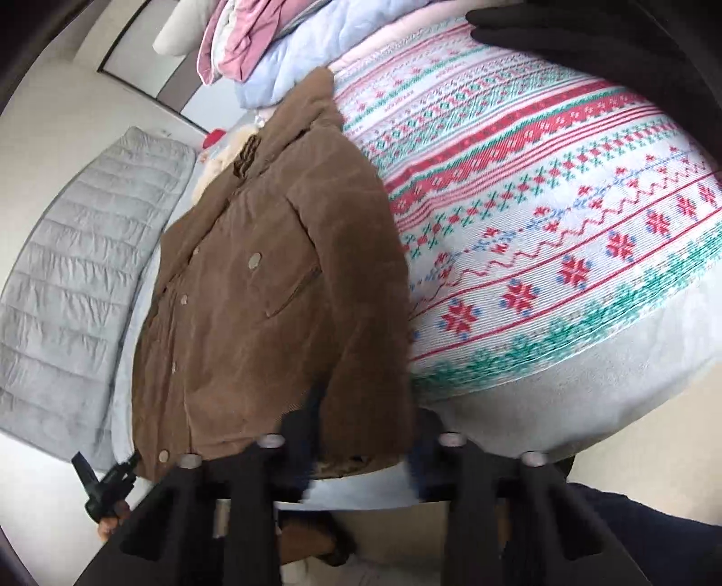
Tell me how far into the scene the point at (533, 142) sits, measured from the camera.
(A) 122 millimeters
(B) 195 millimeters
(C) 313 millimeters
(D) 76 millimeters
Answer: A
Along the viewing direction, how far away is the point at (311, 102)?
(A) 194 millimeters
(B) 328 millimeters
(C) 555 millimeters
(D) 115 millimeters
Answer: B
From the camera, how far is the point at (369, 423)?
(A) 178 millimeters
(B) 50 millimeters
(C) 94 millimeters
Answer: C
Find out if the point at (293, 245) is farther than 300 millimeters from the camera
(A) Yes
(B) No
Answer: B
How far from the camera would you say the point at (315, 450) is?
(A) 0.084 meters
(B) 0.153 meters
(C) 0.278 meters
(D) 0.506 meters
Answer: A
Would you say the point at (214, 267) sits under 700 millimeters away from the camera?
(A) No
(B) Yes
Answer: B
